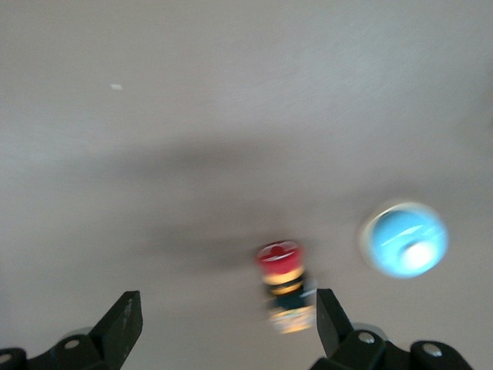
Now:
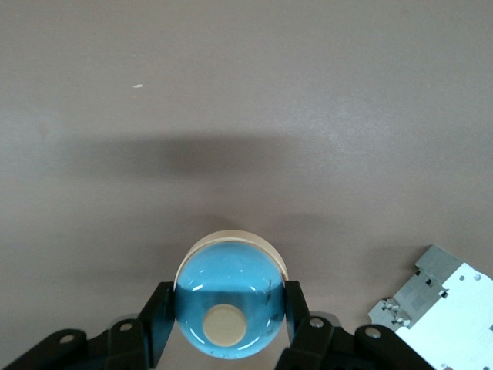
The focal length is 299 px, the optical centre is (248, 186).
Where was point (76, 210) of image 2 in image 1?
[223, 73]
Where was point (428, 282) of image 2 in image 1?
out of view
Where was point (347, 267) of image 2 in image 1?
[480, 73]
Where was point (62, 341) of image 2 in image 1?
on the gripper
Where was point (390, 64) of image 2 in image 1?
out of view
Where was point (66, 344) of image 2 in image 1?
on the gripper
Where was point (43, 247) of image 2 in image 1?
[197, 115]
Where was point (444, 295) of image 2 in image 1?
out of view
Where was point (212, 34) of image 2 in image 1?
out of view
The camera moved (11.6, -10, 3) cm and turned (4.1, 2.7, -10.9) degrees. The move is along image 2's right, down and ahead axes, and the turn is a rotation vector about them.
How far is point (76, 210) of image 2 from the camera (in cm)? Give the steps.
In image 1: (223, 73)
Lens distortion: small
Corrected for the turn = (223, 73) rotated by (-4.1, -2.7, 10.9) degrees = (229, 92)
Parallax in x = 229 - 76 = 153 px
Pixels from centre = 229 - 248 = -19 px
Depth = (focal length × move right - pixels from centre × move ahead) / parallax = (299 × 11.6 - (-19) × 3) / 153 = (3468.4 - (-57)) / 153 = 3525.4 / 153 = 23.0 cm
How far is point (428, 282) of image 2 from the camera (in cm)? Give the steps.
In image 1: out of view, so can't triangulate
Depth by eye ≈ 20.5 cm
